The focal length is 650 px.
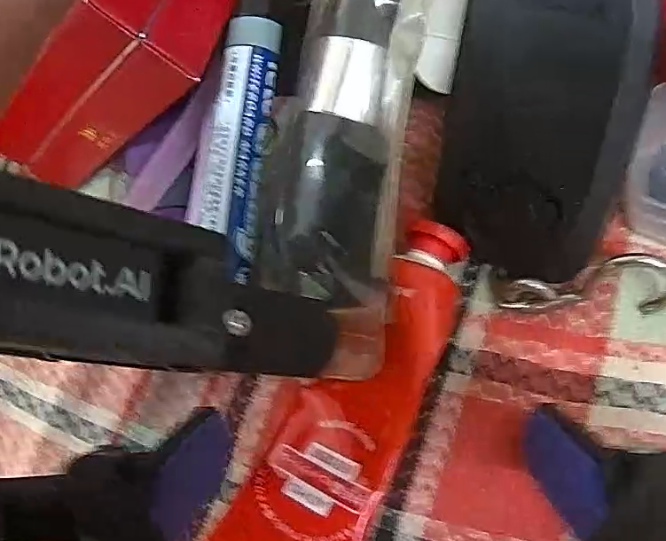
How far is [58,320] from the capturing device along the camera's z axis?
7.3cm

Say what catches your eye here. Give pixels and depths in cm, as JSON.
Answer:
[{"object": "brush bag", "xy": [334, 129], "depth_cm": 16.0}, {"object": "orange tube", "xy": [353, 439], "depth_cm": 15.6}]

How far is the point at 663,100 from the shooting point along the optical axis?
0.152 m

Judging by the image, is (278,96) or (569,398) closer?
(569,398)

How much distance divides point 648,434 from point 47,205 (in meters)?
0.140

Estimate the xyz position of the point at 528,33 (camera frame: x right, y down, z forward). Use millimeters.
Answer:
(45, -55, 142)

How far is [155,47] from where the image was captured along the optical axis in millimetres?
164

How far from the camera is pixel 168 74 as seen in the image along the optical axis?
172mm

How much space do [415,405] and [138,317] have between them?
9.0 centimetres

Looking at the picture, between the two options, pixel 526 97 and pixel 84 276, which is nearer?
pixel 84 276

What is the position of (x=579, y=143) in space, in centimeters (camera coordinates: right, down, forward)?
(5.7, -3.0, 14.5)

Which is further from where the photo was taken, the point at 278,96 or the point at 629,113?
the point at 278,96

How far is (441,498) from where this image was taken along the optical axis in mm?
152

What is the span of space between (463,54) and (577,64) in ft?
0.092

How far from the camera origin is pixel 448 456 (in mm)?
157

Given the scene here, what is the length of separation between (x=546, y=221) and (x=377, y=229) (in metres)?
0.042

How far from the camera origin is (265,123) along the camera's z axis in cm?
17.7

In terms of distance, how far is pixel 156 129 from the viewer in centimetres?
20.3
